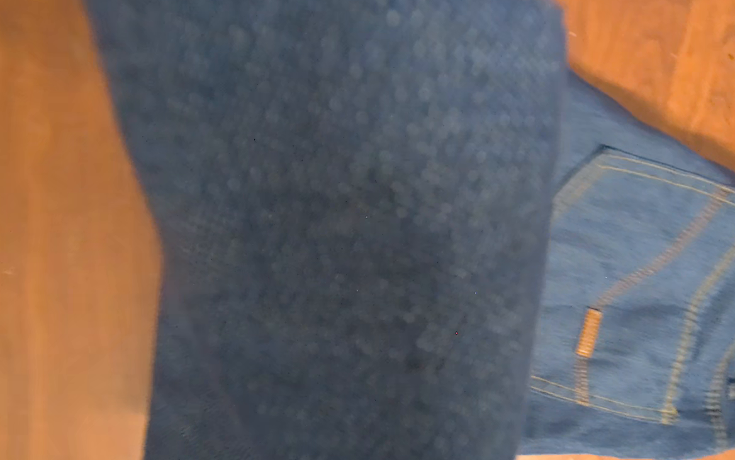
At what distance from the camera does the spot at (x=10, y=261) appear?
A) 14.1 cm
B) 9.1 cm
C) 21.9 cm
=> C
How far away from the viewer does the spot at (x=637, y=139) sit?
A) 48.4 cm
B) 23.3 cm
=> B
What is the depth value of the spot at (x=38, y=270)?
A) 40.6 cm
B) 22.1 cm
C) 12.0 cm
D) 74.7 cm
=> B
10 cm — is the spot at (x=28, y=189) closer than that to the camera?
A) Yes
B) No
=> B
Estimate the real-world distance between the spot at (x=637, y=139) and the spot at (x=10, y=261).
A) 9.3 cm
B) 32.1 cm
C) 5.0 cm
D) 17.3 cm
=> B
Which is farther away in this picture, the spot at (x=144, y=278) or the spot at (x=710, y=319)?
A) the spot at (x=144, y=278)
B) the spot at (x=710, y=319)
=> B
